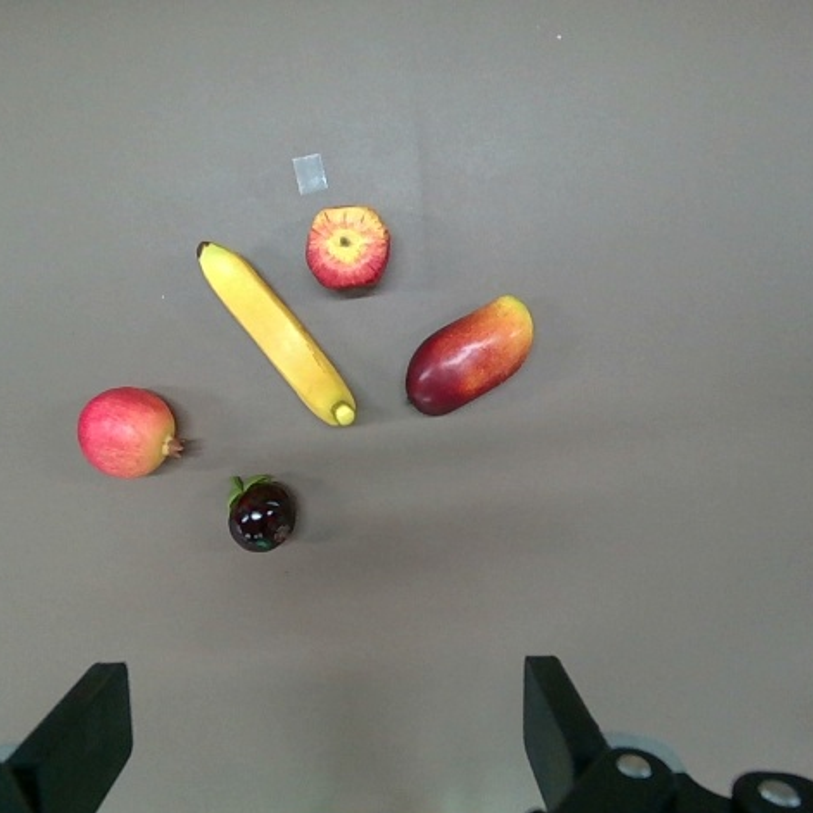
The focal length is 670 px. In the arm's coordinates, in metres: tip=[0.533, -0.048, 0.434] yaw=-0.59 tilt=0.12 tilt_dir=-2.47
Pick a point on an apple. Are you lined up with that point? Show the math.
Apple: pixel (351, 237)
Spot straight below the gripper: (380, 389)
Offset right in the image ≈ -0.019 m
Offset up in the image ≈ 0.128 m
Image right, in the arm's axes = (cos(yaw), sin(yaw)) = (cos(-0.59), sin(-0.59)) = (0.831, -0.556)
Image up, in the arm's axes = (-sin(yaw), cos(yaw)) = (0.556, 0.831)
Move = offset right × image right + offset up × image up = -0.019 × (0.831, -0.556) + 0.128 × (0.556, 0.831) = (0.055, 0.117) m
Goal = tip + move = (0.533, -0.048) + (0.055, 0.117) = (0.588, 0.069) m
Length of the move = √(0.055² + 0.117²) = 0.129 m
Lined up (within 0.02 m)? 0.129 ≥ 0.02, so no
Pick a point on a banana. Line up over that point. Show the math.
Banana: pixel (239, 285)
Spot straight below the gripper: (380, 389)
Offset right in the image ≈ -0.112 m
Offset up in the image ≈ 0.094 m
Image right, in the arm's axes = (cos(yaw), sin(yaw)) = (cos(-0.59), sin(-0.59)) = (0.831, -0.556)
Image up, in the arm's axes = (-sin(yaw), cos(yaw)) = (0.556, 0.831)
Move = offset right × image right + offset up × image up = -0.112 × (0.831, -0.556) + 0.094 × (0.556, 0.831) = (-0.041, 0.140) m
Goal = tip + move = (0.533, -0.048) + (-0.041, 0.140) = (0.492, 0.092) m
Length of the move = √((-0.041)² + 0.140²) = 0.146 m
Lined up before the move (within 0.02 m)? 0.146 ≥ 0.02, so no
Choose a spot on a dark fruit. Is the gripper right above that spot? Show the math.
Dark fruit: pixel (261, 504)
Spot straight below the gripper: (380, 389)
Offset right in the image ≈ -0.101 m
Offset up in the image ≈ -0.089 m
Image right, in the arm's axes = (cos(yaw), sin(yaw)) = (cos(-0.59), sin(-0.59)) = (0.831, -0.556)
Image up, in the arm's axes = (-sin(yaw), cos(yaw)) = (0.556, 0.831)
Move = offset right × image right + offset up × image up = -0.101 × (0.831, -0.556) + (-0.089) × (0.556, 0.831) = (-0.133, -0.018) m
Goal = tip + move = (0.533, -0.048) + (-0.133, -0.018) = (0.400, -0.066) m
Length of the move = √((-0.133)² + (-0.018)²) = 0.134 m
Lined up (within 0.02 m)? 0.134 ≥ 0.02, so no
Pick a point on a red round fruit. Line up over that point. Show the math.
Red round fruit: pixel (128, 427)
Spot straight below the gripper: (380, 389)
Offset right in the image ≈ -0.202 m
Offset up in the image ≈ -0.018 m
Image right, in the arm's axes = (cos(yaw), sin(yaw)) = (cos(-0.59), sin(-0.59)) = (0.831, -0.556)
Image up, in the arm's axes = (-sin(yaw), cos(yaw)) = (0.556, 0.831)
Move = offset right × image right + offset up × image up = -0.202 × (0.831, -0.556) + (-0.018) × (0.556, 0.831) = (-0.178, 0.097) m
Goal = tip + move = (0.533, -0.048) + (-0.178, 0.097) = (0.355, 0.049) m
Length of the move = √((-0.178)² + 0.097²) = 0.203 m
Lined up before the move (within 0.02 m)? 0.203 ≥ 0.02, so no
